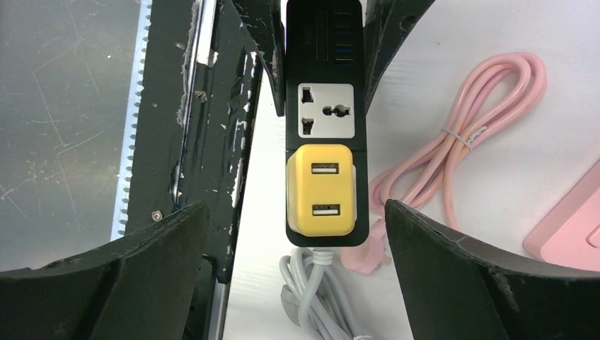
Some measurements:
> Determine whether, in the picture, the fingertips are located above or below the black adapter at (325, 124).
Below.
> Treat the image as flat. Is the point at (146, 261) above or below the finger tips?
Below.
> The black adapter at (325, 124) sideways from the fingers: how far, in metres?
0.018 metres to the right.
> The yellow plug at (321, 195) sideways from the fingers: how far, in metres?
0.011 metres to the right.
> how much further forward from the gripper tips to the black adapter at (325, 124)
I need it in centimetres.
5.5 centimetres.
